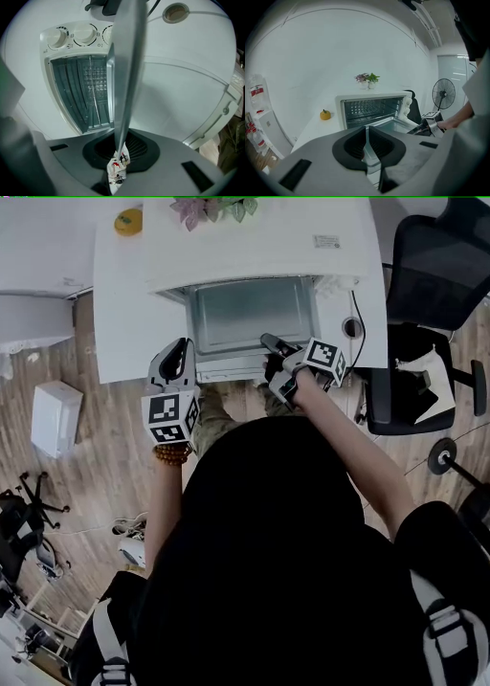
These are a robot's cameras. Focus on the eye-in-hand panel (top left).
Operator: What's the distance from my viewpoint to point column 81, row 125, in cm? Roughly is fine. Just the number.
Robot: 24
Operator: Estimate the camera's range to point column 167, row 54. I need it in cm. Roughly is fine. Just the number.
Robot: 8
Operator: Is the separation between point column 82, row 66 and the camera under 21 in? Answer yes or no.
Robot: yes
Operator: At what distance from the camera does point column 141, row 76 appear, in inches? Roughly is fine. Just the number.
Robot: 6
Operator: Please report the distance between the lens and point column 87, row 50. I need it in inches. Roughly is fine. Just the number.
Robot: 4
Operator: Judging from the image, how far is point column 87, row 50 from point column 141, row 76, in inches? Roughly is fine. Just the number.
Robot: 6
